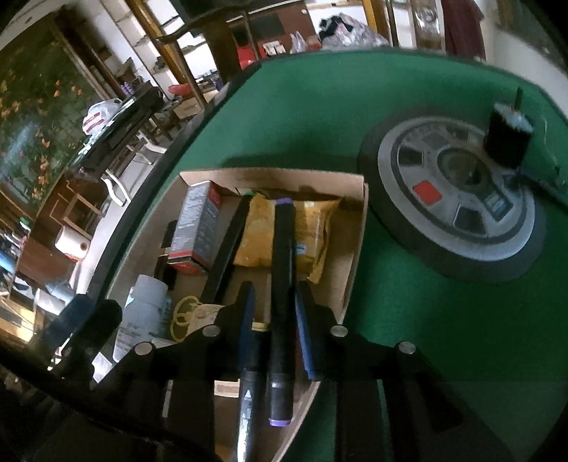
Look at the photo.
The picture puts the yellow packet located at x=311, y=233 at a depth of 16.1 centimetres.
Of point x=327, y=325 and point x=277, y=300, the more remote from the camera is point x=277, y=300.
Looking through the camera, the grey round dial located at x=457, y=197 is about 15.9 centimetres away.
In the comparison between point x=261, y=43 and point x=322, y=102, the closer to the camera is point x=322, y=102.
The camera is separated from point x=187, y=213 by 20.8 centimetres.
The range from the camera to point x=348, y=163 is 21.8 centimetres.
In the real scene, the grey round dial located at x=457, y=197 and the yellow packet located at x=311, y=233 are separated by 14.2 centimetres, point to point.
